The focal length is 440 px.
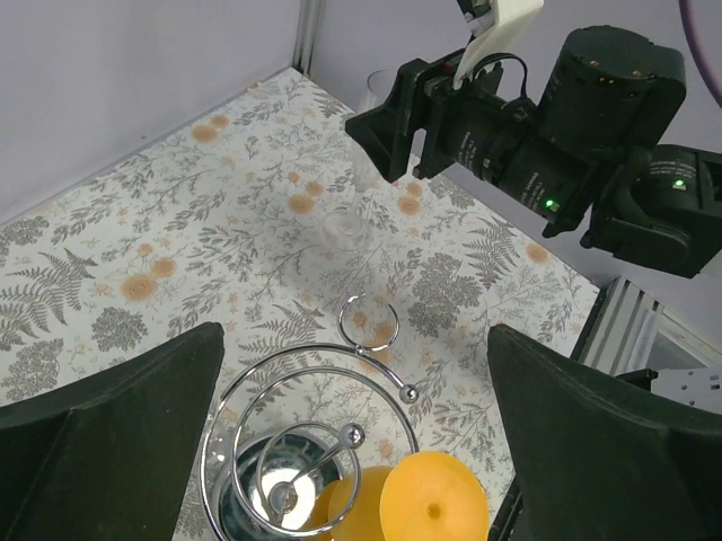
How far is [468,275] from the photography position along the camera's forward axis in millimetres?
700

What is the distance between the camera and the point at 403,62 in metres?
0.77

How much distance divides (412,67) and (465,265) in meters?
0.45

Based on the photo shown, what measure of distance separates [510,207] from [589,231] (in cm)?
49.6

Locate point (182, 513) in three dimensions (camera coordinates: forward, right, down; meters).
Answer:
(0.451, -0.189, 0.247)

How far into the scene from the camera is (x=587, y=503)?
8.5 cm

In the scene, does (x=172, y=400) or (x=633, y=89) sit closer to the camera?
(x=172, y=400)

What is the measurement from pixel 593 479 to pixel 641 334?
769 millimetres

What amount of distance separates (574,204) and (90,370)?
0.52 metres

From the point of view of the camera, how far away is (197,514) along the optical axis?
1.489 ft

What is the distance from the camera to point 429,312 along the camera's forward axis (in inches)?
25.49

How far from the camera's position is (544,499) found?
10.4 cm

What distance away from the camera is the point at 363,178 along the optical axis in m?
0.51

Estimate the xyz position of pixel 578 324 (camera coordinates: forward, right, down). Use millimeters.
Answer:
(705, 346, 77)

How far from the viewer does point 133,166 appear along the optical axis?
650 mm

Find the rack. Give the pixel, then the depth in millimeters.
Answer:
(353, 433), 229 millimeters

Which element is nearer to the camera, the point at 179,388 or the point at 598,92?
the point at 179,388

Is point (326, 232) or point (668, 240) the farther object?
point (326, 232)
